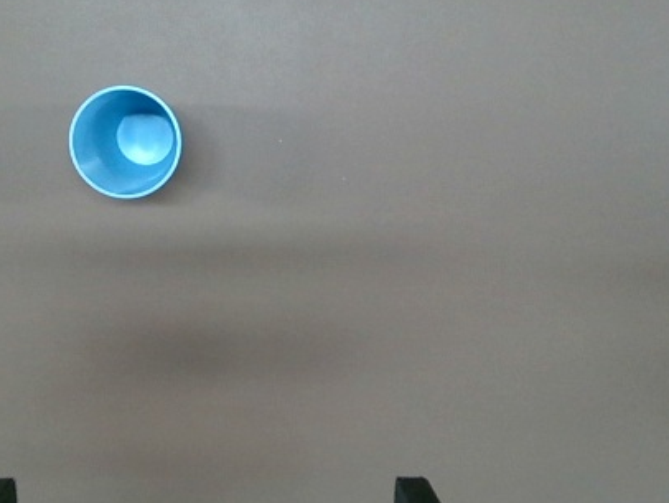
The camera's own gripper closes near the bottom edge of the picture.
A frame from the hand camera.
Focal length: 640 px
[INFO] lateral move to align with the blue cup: left by 3.7 inches
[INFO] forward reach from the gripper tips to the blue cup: 15.0 inches
